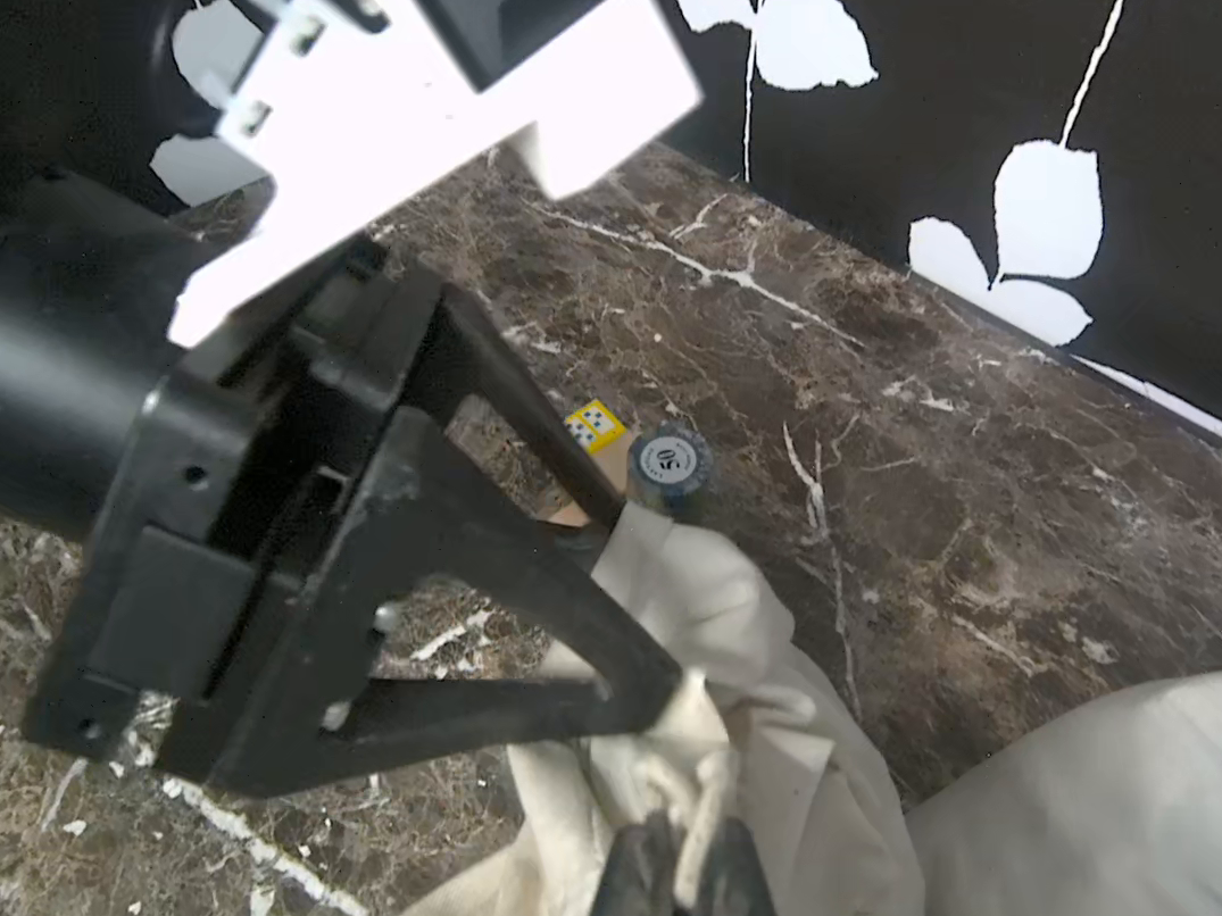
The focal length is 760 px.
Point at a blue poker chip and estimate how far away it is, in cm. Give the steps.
Location: (671, 456)
Opposite edges: (629, 454), (709, 482)
Apparent size = √((709 - 629)² + (482 - 454)²) = 85 px
True size ≈ 3.9 cm
Depth = focal length × true size / apparent size = 760 × 3.9 / 85 = 34.9 cm
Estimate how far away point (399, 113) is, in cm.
11.4
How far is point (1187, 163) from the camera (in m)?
0.431
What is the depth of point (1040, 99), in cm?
46.8
